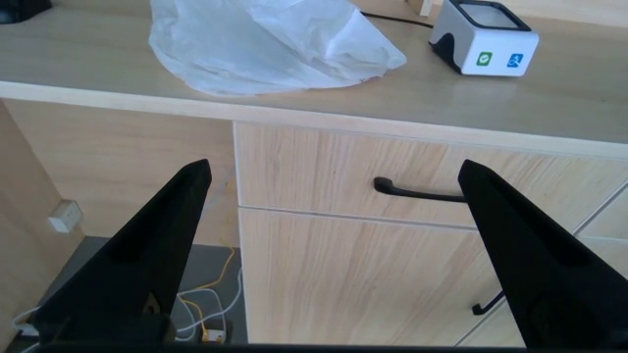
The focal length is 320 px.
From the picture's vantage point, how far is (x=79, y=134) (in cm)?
91.7

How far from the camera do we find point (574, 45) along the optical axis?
0.579 m

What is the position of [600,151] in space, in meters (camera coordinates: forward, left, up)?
(0.325, -0.290, 0.033)

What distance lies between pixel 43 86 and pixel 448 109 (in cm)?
39.9

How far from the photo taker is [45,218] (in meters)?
1.033

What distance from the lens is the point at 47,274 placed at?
1083 millimetres

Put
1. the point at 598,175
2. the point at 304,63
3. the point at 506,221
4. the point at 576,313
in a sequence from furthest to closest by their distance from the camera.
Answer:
1. the point at 598,175
2. the point at 304,63
3. the point at 506,221
4. the point at 576,313

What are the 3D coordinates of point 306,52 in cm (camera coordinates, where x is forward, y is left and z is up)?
(27.0, 0.6, 11.1)

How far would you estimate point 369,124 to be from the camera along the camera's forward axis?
0.307 meters

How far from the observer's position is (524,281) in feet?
0.292

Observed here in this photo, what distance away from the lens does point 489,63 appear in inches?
15.88

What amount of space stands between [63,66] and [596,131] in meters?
0.569

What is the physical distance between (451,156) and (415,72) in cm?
13.4

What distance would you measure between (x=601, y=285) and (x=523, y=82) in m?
0.435

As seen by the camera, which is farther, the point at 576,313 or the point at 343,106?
the point at 343,106

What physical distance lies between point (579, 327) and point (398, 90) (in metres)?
0.322

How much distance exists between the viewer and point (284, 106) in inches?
12.00

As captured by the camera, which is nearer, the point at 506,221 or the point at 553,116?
the point at 506,221

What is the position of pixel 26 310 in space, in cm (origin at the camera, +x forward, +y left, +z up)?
(102.7, 92.6, -40.4)

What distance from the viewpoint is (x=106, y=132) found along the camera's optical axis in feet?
2.986

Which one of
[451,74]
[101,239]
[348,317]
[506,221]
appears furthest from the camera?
[101,239]

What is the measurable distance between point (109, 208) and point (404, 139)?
1.169 m

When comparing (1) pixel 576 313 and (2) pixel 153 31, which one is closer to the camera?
(1) pixel 576 313
